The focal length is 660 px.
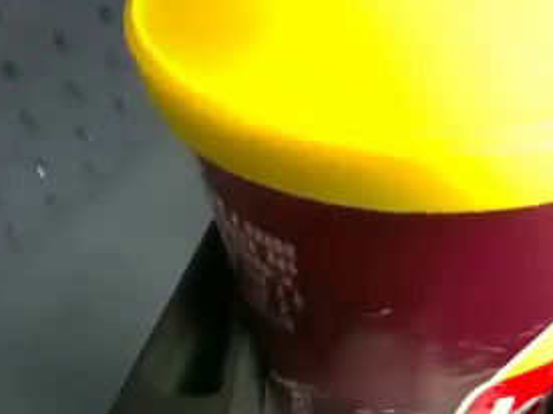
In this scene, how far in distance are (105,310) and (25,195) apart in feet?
0.209

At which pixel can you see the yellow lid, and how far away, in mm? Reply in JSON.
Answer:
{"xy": [427, 23], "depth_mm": 63}

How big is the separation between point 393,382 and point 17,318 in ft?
0.849

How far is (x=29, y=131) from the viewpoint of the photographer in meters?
0.298

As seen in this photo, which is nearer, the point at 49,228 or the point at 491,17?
the point at 491,17

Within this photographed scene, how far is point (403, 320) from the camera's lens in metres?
0.068

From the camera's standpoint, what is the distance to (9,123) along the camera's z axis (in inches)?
11.37

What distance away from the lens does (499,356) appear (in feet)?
0.237

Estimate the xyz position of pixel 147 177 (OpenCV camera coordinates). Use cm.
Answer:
(-6.8, -1.5, 36.3)

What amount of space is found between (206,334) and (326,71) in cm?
4.2

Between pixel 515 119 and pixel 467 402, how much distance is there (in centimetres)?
4.0

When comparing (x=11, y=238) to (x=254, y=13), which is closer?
(x=254, y=13)

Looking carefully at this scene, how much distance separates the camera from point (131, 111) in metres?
0.349

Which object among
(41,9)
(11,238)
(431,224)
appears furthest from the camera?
(11,238)

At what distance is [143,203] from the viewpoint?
34.9 cm

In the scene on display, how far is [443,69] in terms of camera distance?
0.191 ft

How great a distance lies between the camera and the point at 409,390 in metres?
0.076

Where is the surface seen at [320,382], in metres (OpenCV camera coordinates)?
(0.006, 0.022, 0.082)
